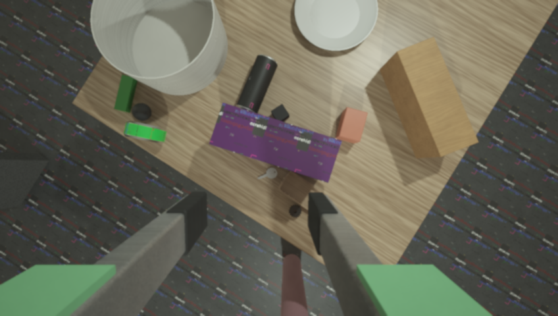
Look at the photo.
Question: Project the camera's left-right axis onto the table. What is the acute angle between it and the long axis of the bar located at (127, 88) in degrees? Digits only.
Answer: 78

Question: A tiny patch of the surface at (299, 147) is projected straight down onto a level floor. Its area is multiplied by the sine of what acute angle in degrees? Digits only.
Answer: 90

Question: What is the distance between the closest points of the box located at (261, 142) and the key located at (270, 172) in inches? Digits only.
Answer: 0.3

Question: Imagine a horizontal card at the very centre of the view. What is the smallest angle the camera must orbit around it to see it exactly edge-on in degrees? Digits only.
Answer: 88

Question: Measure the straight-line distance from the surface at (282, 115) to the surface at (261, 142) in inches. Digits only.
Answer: 5.5

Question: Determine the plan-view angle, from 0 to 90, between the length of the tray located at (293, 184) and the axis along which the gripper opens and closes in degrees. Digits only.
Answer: 33

